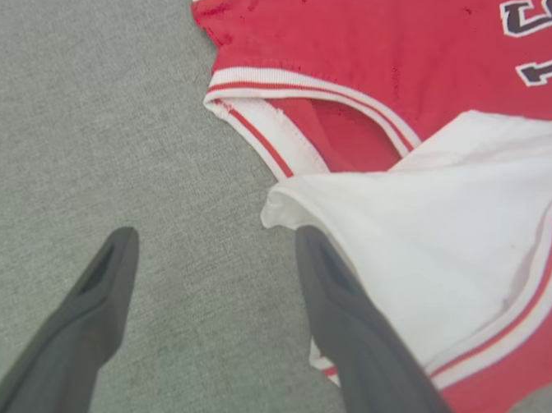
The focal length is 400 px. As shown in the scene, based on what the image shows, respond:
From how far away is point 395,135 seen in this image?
20.7cm

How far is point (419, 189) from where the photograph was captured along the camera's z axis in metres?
0.179

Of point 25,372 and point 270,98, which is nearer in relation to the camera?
point 25,372

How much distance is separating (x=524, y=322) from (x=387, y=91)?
0.411 feet

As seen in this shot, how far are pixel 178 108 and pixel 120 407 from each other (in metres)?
0.155

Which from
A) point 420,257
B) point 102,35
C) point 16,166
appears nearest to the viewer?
point 420,257

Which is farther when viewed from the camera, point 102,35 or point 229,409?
point 102,35

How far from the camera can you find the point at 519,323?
0.538ft

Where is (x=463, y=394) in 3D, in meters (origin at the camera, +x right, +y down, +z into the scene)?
(0.070, 0.071, 0.157)

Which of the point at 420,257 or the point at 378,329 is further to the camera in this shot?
the point at 420,257

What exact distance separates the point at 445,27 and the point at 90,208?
218 mm

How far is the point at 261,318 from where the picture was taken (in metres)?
0.185

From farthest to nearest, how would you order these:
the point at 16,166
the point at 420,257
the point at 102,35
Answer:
the point at 102,35 > the point at 16,166 > the point at 420,257

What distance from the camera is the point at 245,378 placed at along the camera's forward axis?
17.7 cm

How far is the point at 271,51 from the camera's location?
0.740ft

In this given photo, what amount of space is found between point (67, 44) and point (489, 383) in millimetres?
289

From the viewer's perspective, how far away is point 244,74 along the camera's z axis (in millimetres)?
220

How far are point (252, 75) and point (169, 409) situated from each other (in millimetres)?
171

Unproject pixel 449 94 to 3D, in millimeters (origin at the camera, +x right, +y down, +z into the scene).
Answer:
(90, -58, 219)

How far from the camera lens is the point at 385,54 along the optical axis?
0.229 m

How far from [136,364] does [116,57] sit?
180 mm

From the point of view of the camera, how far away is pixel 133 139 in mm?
218

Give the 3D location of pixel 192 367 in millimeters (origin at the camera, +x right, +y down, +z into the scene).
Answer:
(-37, 72, 178)
